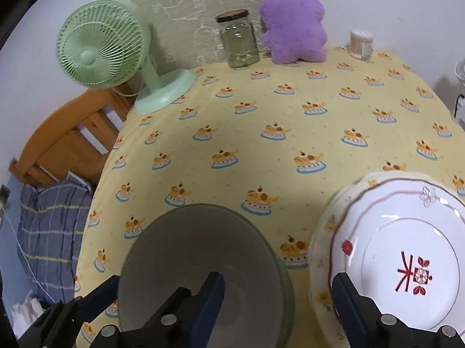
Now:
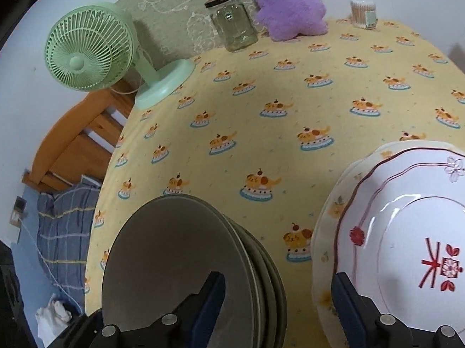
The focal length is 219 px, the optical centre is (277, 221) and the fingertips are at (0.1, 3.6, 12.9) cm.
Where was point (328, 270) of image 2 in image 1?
[323, 274]
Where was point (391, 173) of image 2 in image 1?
[376, 198]
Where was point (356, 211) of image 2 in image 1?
[346, 228]
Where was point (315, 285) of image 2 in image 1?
[312, 286]
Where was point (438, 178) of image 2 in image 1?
[414, 203]
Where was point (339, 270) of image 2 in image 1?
[337, 272]
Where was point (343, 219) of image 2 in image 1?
[336, 233]
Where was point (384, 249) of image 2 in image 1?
[367, 259]
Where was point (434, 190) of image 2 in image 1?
[410, 213]
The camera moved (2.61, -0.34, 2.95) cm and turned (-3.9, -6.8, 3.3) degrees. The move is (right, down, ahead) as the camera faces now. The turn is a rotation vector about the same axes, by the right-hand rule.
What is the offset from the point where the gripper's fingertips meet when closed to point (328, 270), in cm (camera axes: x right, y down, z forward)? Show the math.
Match in image 1: (323, 274)
Lens distortion: small
Corrected for the turn = (323, 274) rotated by (3.9, 6.8, -3.3) degrees = (353, 256)
Shift in x = 353 - 328 = 25 px
Pixels from centre = 353 - 277 = 76 px
Depth = (focal length × move right - pixels from centre × move ahead) / shift = (219 × 2.61 - 76 × 2.95) / 25 = (571.59 - 224.2) / 25 = 347.39 / 25 = 13.9 cm
Right of the camera ≈ 3.4 cm
Down from the camera ≈ 3.3 cm
From the fingertips = (right, down, depth) - fingertips = (3.4, 3.3, 13.9) - (0.1, 3.6, 12.9) = (3.3, -0.3, 1.0) cm
Between the fingers? maybe
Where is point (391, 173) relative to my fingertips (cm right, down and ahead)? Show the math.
Match in image 1: (376, 198)
Lens distortion: too large to triangulate
Estimated depth ≈ 14.2 cm
Right of the camera ≈ 8.4 cm
Down from the camera ≈ -3.5 cm
From the fingertips = (right, down, depth) - fingertips = (8.4, -3.5, 14.2) - (0.1, 3.6, 12.9) = (8.3, -7.1, 1.3) cm
Between the fingers? no
